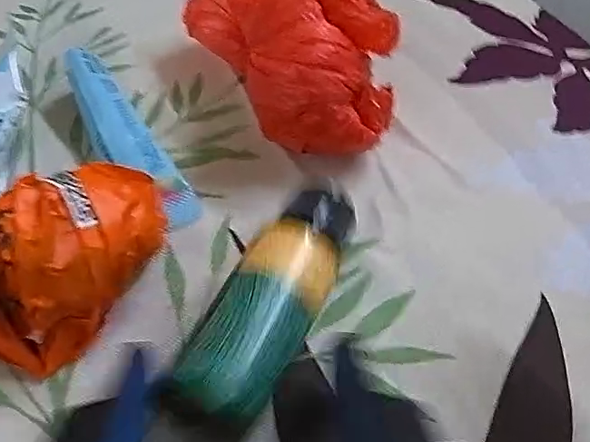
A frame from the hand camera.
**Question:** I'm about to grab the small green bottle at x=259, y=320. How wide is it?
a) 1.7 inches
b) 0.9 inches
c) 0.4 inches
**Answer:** b

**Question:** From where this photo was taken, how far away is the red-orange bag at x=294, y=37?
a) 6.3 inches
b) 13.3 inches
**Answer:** a

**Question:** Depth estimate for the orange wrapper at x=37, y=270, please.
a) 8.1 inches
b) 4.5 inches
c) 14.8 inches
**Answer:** b

